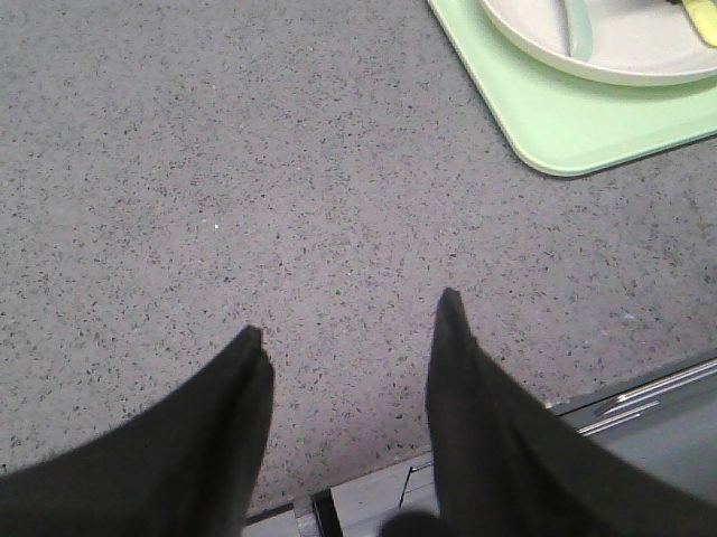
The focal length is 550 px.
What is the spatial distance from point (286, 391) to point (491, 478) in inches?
8.68

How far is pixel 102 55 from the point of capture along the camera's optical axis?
429mm

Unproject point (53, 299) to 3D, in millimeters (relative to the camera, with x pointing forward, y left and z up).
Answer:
(328, 181, -33)

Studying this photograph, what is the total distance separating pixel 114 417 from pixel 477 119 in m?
0.29

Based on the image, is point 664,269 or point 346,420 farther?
point 664,269

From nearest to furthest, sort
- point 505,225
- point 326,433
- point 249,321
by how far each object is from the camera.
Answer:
point 326,433
point 249,321
point 505,225

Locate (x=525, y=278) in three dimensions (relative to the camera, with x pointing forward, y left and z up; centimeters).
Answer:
(31.9, -9.7, -2.0)

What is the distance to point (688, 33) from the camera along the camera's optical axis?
403 millimetres

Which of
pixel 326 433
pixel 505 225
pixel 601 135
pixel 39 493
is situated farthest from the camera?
pixel 601 135

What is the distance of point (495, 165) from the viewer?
1.177 feet

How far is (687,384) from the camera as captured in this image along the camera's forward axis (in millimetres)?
307

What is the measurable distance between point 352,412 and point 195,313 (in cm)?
10.7

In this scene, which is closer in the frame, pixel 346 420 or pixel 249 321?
pixel 346 420

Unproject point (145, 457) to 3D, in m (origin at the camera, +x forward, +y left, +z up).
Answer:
(0.071, 0.027, -0.027)

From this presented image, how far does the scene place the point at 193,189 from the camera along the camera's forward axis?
14.25 inches

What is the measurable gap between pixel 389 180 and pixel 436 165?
0.03 meters

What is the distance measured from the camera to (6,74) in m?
0.42

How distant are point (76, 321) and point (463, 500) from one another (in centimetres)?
28.7

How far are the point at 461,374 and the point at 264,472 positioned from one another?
0.20m

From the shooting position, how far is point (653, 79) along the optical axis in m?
0.36

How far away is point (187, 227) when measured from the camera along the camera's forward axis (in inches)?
13.69

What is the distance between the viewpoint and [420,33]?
1.387ft

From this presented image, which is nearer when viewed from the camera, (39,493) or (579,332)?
(39,493)
